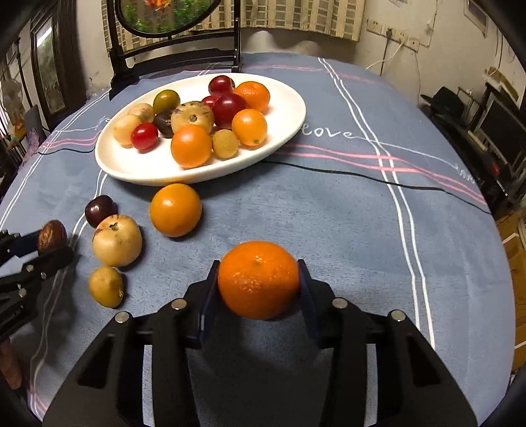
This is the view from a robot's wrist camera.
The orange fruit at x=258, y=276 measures 4.2 cm across.
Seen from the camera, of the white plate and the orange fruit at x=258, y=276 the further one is the white plate.
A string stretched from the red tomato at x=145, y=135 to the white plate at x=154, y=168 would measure 4.2 cm.
